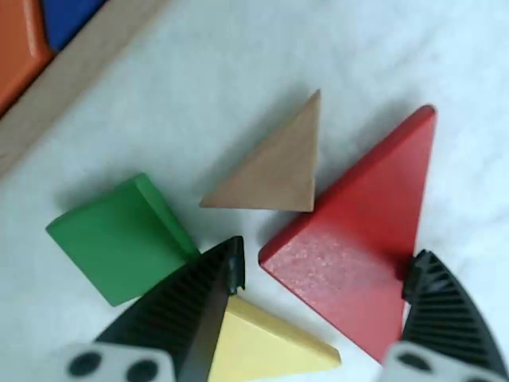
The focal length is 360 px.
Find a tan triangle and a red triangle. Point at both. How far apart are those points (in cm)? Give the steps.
Tan triangle: pixel (274, 163), depth ≈ 9.9 cm
Red triangle: pixel (358, 239), depth ≈ 10.7 cm
Offset across the image ≈ 3.4 cm
Depth offset = 10.7 − 9.9 = 0.8 cm
Total distance = √(offset across the image² + depth offset²) = √(3.4² + 0.8²) = 3.5 cm
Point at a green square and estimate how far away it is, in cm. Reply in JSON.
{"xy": [120, 239], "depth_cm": 10.8}
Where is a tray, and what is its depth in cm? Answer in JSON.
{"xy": [64, 86], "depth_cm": 9.2}
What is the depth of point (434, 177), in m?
0.108
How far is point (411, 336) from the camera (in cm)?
8.2
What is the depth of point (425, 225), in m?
0.114
